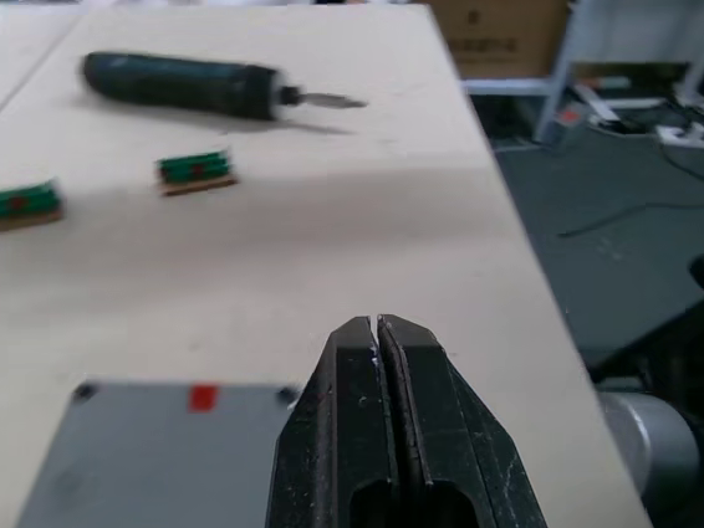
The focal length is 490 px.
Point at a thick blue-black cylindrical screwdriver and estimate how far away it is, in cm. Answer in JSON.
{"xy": [229, 88], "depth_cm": 36.0}
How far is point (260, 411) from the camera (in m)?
0.156
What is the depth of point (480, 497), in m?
0.057
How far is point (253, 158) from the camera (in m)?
0.346
